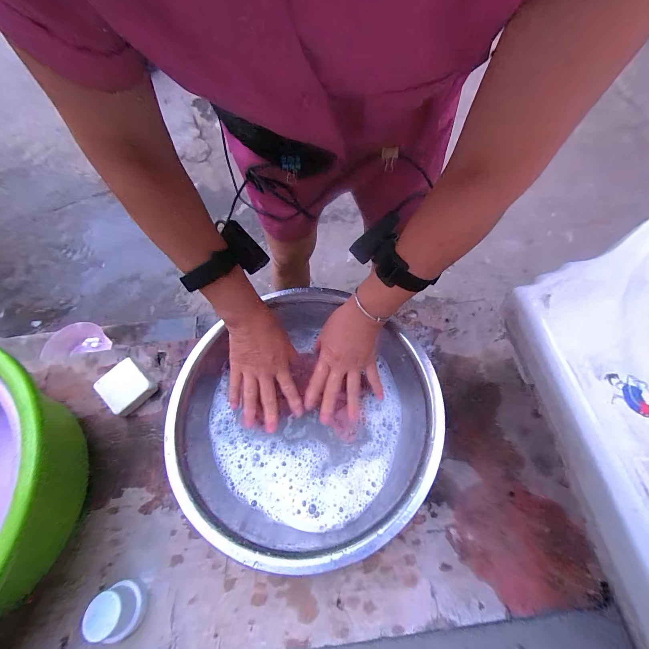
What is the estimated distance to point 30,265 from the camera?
141.9 centimetres

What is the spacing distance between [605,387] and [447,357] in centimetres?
27.8

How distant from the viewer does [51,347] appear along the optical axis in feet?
2.083

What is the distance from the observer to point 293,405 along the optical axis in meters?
0.439

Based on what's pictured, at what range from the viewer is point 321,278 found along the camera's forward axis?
4.215 ft

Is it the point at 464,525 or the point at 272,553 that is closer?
the point at 272,553

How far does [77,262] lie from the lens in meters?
1.372

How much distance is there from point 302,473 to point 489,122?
45.0cm

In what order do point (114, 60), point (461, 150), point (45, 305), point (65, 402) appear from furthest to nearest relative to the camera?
point (45, 305) → point (65, 402) → point (461, 150) → point (114, 60)

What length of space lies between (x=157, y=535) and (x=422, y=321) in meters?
0.547

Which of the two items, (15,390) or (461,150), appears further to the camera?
(15,390)

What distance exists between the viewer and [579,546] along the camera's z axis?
0.387 metres

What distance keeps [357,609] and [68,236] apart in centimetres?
196.6

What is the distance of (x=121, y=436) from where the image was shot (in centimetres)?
50.0

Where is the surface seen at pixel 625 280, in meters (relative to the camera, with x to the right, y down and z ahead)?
(0.303, -0.044, 0.300)

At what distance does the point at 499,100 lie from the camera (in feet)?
0.753

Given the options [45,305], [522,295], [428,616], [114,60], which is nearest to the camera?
[114,60]

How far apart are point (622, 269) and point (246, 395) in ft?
1.522

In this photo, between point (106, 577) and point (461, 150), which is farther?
point (106, 577)

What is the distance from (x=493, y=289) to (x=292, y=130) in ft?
3.742

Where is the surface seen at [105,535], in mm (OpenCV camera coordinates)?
(-322, 312, 440)

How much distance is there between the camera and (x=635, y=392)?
254mm

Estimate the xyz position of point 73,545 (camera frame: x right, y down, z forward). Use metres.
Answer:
(-0.362, 0.320, 0.431)
